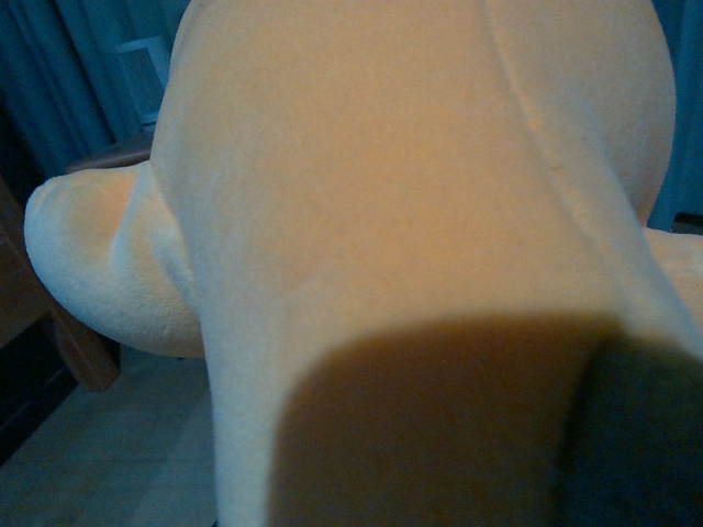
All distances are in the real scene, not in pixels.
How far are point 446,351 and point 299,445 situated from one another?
0.79 inches

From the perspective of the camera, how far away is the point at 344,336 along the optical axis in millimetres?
48

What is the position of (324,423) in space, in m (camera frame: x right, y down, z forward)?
(-0.003, 0.018, 0.050)

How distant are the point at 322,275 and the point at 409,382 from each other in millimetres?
16

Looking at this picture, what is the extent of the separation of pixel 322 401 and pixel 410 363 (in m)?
0.011

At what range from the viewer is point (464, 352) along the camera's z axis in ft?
0.161

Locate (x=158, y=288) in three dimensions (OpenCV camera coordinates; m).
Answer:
(-0.040, 0.004, 0.091)

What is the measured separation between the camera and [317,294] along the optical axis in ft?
0.164

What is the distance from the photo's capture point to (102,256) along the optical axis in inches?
3.73

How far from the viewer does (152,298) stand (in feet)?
0.302

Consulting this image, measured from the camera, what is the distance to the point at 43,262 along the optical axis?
9.4 cm

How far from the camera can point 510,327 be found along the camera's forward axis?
1.92 inches

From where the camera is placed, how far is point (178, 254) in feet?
0.273

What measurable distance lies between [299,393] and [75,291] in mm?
69

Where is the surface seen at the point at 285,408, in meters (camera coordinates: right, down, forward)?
(-0.008, 0.016, 0.050)

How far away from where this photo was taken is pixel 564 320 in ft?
0.160
